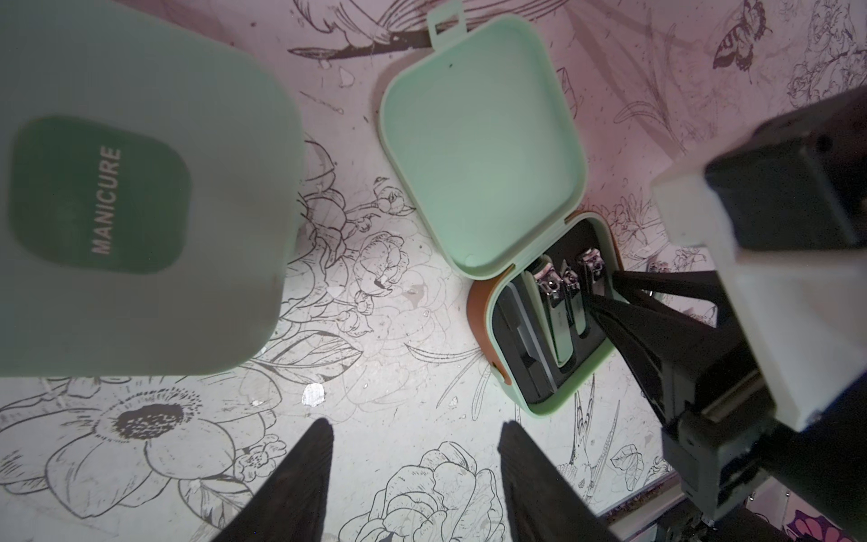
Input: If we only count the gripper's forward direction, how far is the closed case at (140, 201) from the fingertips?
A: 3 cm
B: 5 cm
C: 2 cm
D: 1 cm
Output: A
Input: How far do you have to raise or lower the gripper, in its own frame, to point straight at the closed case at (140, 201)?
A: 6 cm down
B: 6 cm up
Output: B
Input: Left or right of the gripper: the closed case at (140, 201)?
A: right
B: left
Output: B
